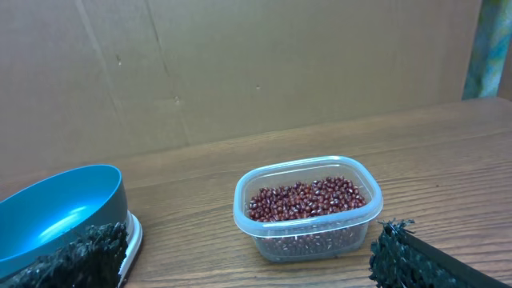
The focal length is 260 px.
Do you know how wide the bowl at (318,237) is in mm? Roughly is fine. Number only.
151
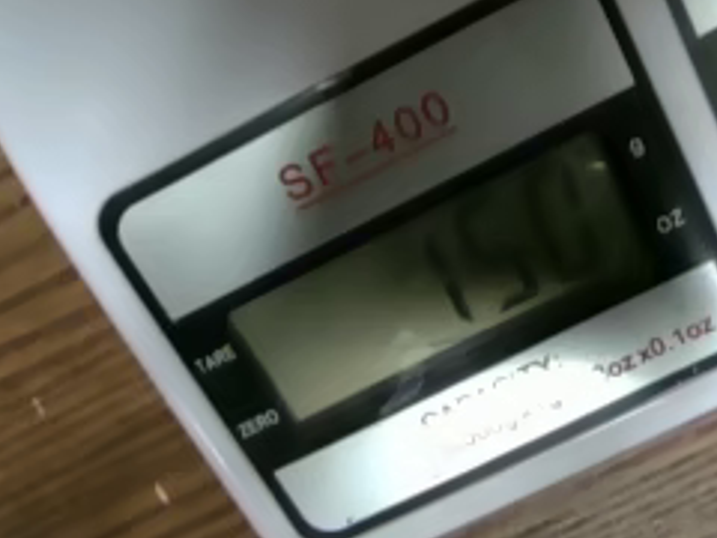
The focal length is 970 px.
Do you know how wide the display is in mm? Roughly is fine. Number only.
17
